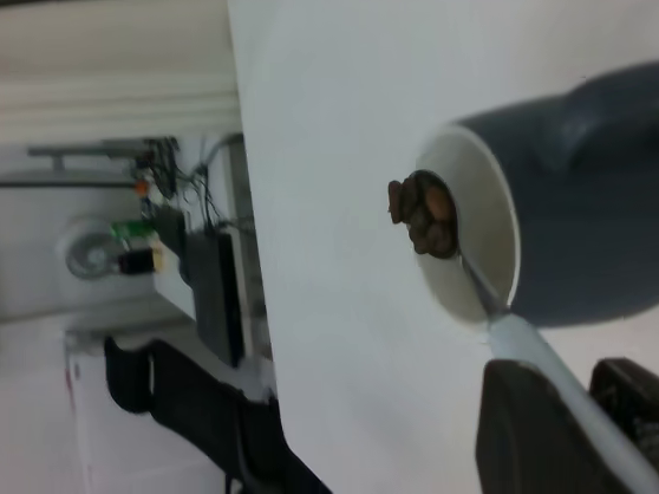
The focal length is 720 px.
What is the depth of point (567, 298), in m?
0.247
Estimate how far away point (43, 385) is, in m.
2.765
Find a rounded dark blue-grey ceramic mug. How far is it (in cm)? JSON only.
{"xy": [552, 180], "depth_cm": 23.8}
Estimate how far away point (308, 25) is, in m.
0.614
